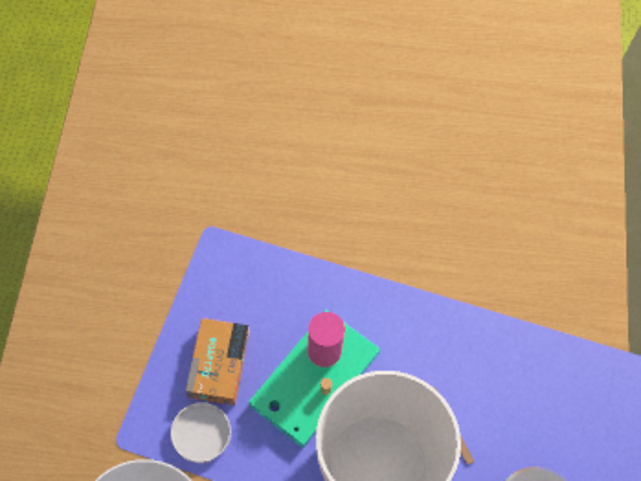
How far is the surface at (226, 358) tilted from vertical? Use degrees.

90°

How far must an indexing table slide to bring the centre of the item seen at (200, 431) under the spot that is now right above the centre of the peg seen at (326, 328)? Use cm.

16.2 cm

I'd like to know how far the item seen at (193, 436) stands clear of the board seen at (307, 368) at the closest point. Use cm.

2.8 cm

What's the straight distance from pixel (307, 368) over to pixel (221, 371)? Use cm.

9.5 cm

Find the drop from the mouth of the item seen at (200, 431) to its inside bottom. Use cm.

1.1 cm

